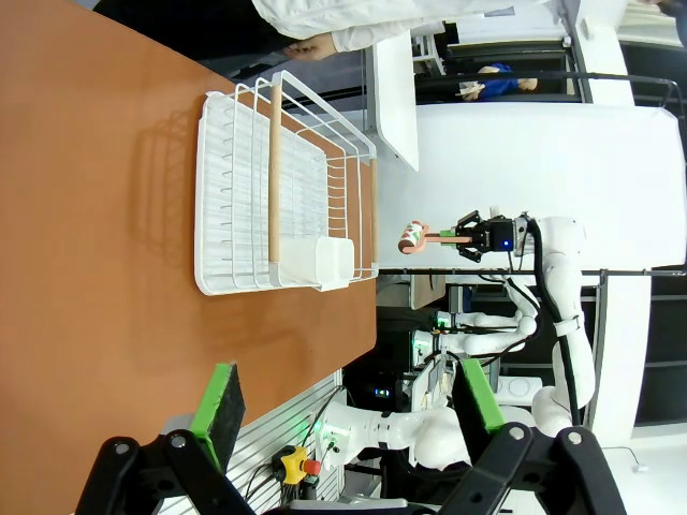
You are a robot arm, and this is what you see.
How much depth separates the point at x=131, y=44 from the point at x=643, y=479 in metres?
1.71 meters
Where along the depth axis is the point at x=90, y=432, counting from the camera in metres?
0.33 meters
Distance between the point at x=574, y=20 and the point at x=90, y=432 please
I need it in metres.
3.77 meters
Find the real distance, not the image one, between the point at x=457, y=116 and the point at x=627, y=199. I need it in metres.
1.07 meters
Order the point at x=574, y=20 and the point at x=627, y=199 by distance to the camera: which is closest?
The point at x=627, y=199
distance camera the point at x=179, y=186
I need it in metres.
0.49 meters
